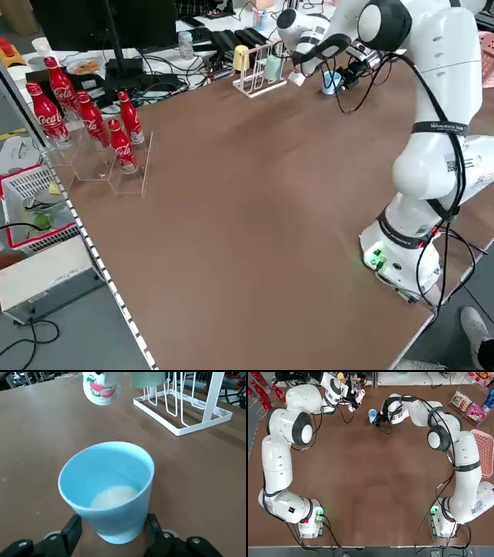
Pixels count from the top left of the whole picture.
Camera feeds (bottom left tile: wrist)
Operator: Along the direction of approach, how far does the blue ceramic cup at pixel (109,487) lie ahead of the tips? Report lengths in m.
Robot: 0.030
